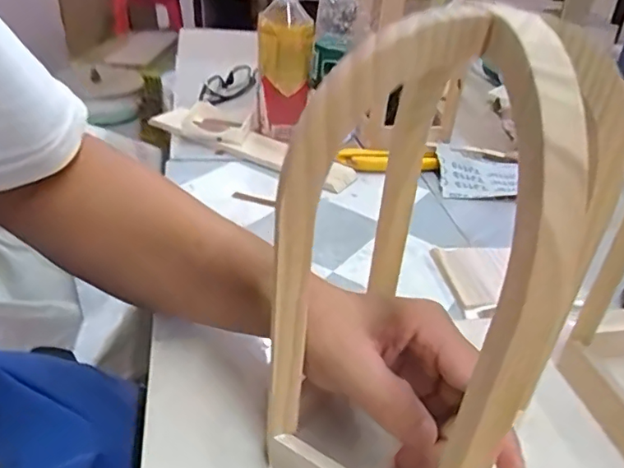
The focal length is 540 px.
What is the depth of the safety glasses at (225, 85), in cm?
80.7
